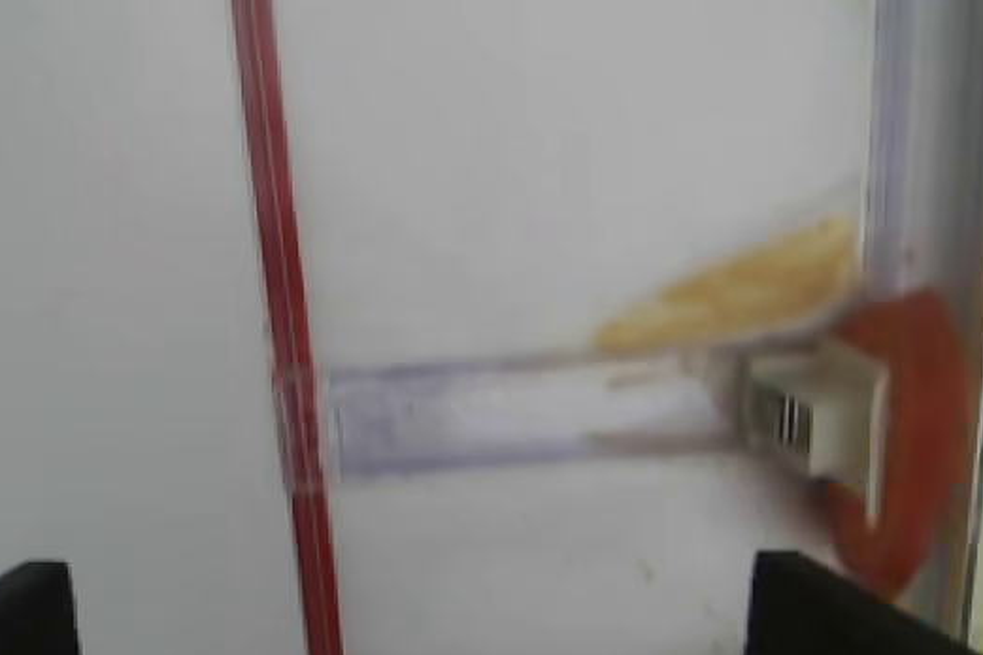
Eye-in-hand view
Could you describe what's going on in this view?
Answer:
The camera looks at a pale surface crossed by a red strip, with a clear, purplish band leading to a small beige block on the right. A flat yellow piece and a rounded reddish-orange piece sit near that block. Dark gripper fingers show at the bottom corners.
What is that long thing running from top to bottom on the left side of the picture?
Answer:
It is a narrow red strip, like a stripe or a band, crossing the pale surface.
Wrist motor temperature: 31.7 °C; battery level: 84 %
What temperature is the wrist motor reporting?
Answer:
The wrist motor is reporting 31.7 °C.
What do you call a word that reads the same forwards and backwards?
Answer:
A palindrome
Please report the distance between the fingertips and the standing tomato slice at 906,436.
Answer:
159 millimetres
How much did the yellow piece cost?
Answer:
I can't tell its price from a photo.
